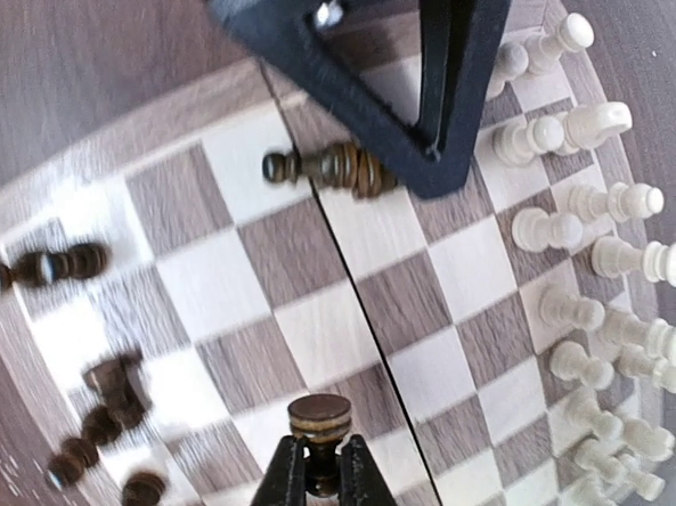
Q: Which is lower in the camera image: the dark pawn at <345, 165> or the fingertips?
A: The fingertips.
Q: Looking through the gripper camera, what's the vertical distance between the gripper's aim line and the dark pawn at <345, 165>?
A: Up: 64 mm.
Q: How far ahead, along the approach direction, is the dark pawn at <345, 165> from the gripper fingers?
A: 43 mm.
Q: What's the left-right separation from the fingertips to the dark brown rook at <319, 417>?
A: Left: 1 mm.
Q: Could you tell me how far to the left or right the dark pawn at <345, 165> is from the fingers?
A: Right: 6 mm.
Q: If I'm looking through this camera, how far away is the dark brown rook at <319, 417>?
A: 82 mm.
